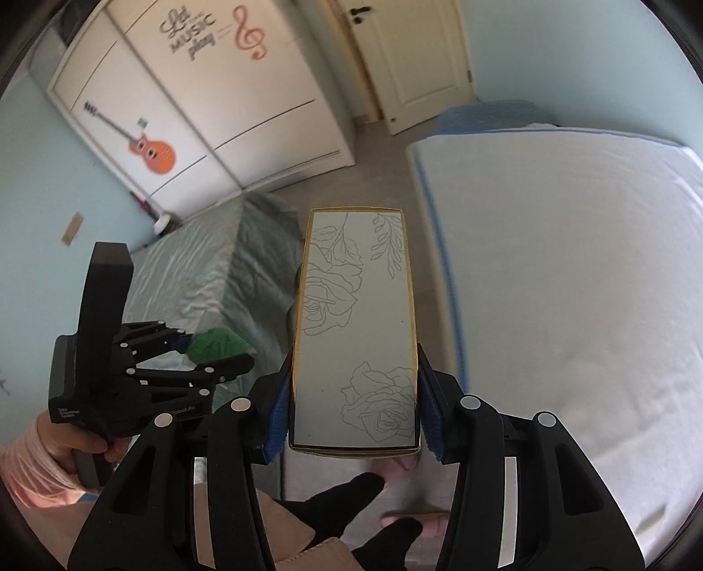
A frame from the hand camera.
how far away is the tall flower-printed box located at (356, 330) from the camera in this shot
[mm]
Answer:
102 mm
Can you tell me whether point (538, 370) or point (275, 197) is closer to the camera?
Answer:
point (538, 370)
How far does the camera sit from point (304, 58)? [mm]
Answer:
987 mm
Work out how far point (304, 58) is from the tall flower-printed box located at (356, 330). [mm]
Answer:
1496 mm
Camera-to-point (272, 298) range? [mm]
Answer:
1012 mm
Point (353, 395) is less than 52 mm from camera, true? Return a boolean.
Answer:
false
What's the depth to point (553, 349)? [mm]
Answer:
165 mm
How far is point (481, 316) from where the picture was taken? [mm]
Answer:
198 mm
